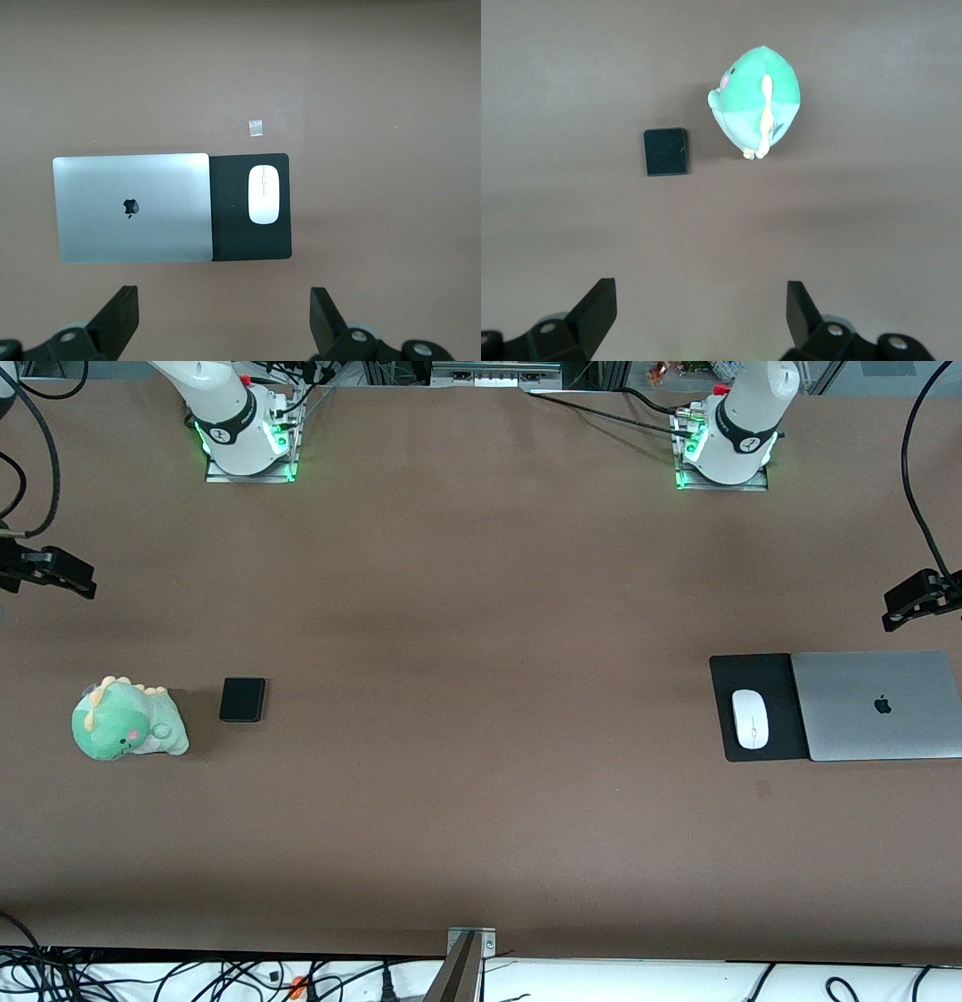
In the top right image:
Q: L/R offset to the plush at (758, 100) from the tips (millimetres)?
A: Approximately 53 mm to the right.
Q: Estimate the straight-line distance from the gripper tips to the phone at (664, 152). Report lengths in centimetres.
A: The fingertips are 39.0 cm from the phone at (664, 152).
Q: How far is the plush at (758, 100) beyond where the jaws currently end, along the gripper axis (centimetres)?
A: 19.3 cm from the fingertips.
